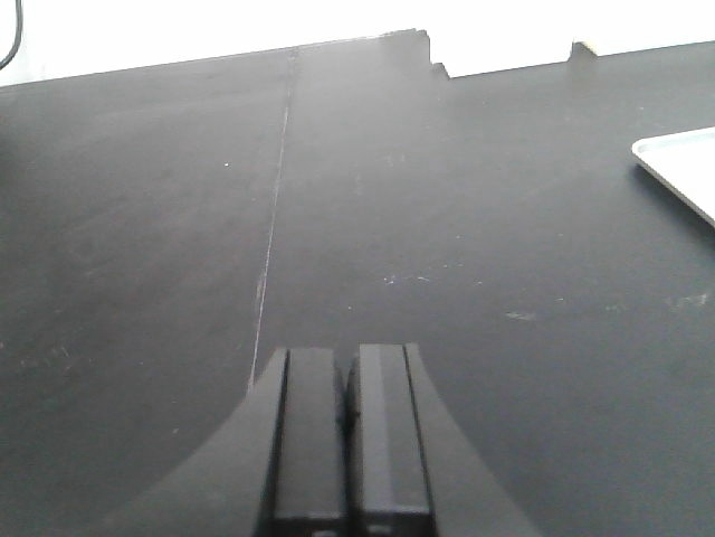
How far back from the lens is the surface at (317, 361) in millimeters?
107
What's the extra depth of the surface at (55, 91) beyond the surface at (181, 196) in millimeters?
276
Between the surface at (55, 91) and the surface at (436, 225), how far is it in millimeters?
610
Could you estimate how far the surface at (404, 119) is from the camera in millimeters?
532
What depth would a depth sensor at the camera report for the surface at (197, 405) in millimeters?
283
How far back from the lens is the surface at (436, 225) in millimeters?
383
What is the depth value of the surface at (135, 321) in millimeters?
341
